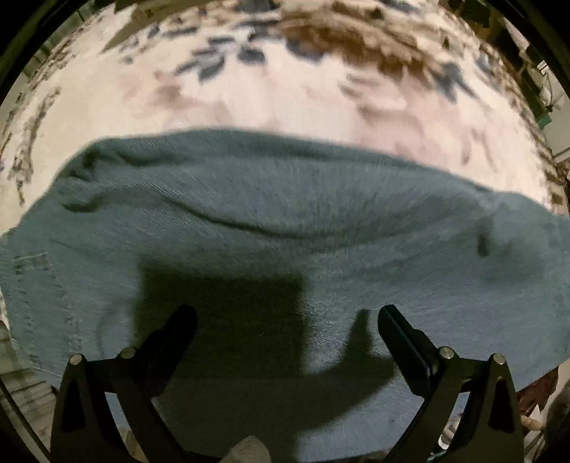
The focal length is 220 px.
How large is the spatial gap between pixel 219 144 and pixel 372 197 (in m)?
0.090

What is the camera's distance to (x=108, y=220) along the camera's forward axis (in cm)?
11.0

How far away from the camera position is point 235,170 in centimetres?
11.1

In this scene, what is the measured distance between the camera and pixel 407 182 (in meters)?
0.110

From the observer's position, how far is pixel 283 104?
0.111 meters

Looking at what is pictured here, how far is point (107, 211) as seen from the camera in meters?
0.109

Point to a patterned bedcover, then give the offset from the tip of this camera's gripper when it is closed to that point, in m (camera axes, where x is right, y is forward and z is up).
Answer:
(249, 95), offset (-0.023, -0.019, 0.125)

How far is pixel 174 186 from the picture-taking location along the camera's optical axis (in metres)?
0.110

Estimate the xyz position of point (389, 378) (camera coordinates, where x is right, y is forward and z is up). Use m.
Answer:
(0.062, 0.104, -0.083)

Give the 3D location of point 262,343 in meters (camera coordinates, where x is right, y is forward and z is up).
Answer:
(-0.013, 0.105, -0.053)

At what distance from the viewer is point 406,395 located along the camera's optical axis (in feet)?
0.335

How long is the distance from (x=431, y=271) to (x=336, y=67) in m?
0.146

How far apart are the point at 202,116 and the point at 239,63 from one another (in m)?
0.051

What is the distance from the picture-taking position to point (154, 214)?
11.0 cm

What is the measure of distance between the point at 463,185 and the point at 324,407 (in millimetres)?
169
